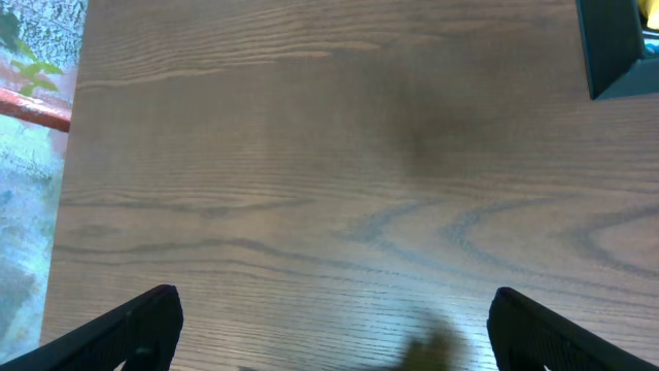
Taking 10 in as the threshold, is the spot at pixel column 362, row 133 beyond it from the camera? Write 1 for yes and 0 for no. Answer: 1
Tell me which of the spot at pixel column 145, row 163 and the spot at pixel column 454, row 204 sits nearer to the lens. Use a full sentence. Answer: Of the spot at pixel column 145, row 163 and the spot at pixel column 454, row 204, the shallower in depth is the spot at pixel column 454, row 204.
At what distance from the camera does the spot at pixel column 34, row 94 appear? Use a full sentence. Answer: Looking through the camera, the spot at pixel column 34, row 94 is about 22.9 in away.
